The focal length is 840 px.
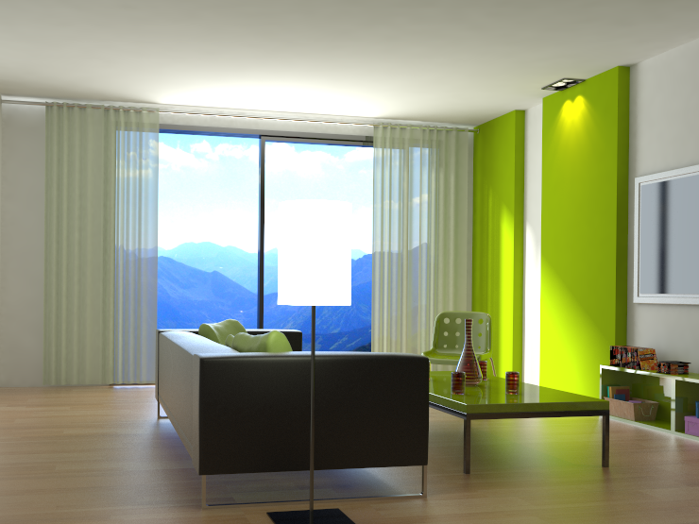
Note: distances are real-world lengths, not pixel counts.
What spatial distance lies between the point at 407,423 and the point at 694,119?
3.46 meters

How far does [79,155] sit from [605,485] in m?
5.55

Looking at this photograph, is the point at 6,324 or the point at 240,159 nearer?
the point at 6,324

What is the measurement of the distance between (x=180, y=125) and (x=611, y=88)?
3.87 meters

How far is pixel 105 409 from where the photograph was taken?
617 centimetres

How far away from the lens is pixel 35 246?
756 cm

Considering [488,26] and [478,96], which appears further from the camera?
[478,96]

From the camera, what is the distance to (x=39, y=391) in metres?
7.19

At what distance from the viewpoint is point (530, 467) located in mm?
4345

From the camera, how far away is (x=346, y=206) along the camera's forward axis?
10.5ft

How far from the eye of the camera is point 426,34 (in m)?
5.72

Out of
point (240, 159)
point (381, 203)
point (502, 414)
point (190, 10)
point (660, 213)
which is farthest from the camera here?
point (240, 159)

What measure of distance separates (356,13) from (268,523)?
3327 millimetres

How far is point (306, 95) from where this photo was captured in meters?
7.47

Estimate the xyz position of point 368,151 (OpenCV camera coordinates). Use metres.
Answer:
(0.33, -1.90, 14.57)

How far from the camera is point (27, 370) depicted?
24.6ft

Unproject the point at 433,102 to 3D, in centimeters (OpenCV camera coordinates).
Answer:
(76, -145, 773)

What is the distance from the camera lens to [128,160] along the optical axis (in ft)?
25.3

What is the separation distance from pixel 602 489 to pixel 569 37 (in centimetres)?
321

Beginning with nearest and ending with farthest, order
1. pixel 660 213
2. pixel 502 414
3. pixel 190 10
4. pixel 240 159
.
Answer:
pixel 502 414 → pixel 190 10 → pixel 660 213 → pixel 240 159

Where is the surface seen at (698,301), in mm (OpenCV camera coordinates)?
(2316, 267, 5685)

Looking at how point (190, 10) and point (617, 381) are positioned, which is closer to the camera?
point (190, 10)

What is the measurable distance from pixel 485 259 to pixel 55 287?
4187 mm
